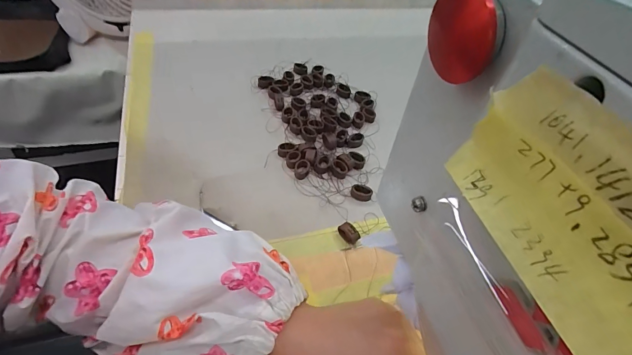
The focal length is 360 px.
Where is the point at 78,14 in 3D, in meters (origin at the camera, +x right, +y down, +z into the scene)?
(-0.414, -0.284, 0.627)

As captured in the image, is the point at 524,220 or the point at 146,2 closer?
the point at 524,220

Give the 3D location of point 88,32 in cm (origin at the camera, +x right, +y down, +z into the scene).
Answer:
(-41.0, -26.1, 64.6)

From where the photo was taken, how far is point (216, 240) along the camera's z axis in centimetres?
23.3

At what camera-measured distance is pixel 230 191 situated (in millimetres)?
349

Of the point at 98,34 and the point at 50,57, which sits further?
the point at 98,34

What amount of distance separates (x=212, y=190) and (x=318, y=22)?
1.340 feet

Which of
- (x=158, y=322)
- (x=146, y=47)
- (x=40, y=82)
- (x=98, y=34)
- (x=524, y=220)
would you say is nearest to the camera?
(x=524, y=220)

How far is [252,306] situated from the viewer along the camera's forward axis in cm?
21.7

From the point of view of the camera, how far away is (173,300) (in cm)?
20.4

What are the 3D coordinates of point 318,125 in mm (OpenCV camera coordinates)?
(2, -61, 421)

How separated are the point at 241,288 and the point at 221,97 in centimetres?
34.5

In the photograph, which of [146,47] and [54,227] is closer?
[54,227]

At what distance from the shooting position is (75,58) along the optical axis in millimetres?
612

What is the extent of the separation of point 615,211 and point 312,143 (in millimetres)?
333

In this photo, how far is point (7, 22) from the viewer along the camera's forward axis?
0.649 m

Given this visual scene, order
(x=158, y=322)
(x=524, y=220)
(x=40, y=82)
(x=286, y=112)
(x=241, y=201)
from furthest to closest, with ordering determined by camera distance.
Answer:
1. (x=40, y=82)
2. (x=286, y=112)
3. (x=241, y=201)
4. (x=158, y=322)
5. (x=524, y=220)

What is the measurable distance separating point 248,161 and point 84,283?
193mm

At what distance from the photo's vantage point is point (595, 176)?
73 mm

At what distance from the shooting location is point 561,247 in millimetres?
79

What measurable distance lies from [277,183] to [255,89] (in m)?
0.161

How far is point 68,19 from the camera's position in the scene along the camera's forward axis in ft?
2.058

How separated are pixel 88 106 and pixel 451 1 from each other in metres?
0.678
